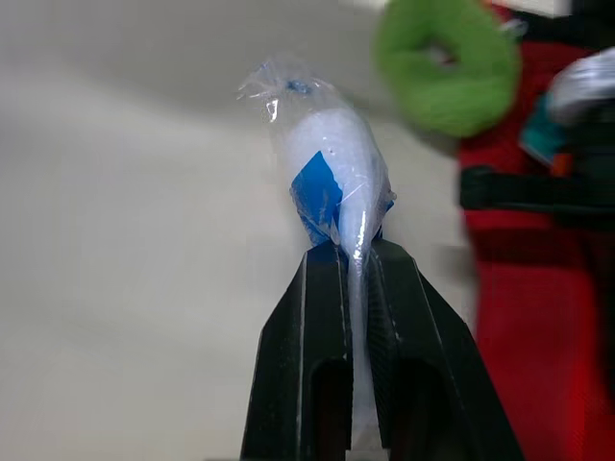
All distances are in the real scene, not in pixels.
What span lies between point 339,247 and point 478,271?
91mm

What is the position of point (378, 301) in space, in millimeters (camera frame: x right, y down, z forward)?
(13, 13, 70)

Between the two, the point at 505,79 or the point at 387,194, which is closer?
the point at 387,194

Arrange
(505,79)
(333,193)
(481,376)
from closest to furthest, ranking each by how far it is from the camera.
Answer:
1. (481,376)
2. (333,193)
3. (505,79)

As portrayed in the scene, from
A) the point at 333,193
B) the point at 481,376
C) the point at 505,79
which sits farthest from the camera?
the point at 505,79

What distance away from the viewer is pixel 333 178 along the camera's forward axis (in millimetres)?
97

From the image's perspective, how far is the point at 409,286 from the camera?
0.070m

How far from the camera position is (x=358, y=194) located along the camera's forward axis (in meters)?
0.093

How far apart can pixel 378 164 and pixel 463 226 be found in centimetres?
8.0

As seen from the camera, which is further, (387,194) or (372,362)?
(387,194)

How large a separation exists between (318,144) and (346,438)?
0.073 m

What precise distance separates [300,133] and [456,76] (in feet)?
0.334

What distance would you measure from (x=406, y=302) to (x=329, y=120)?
6.1cm

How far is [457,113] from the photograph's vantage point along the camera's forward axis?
16.5 centimetres

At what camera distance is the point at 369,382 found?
0.076 m

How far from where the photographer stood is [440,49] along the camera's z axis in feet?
0.598

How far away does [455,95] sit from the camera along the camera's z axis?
0.165m

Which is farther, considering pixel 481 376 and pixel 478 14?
pixel 478 14

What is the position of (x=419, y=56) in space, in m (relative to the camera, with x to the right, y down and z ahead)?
(0.053, -0.084, 0.177)

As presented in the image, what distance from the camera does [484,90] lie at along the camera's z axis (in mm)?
163

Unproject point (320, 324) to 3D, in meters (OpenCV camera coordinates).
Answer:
(0.002, 0.016, 0.063)

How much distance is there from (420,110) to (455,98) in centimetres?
1.6

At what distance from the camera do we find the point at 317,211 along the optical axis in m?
0.099
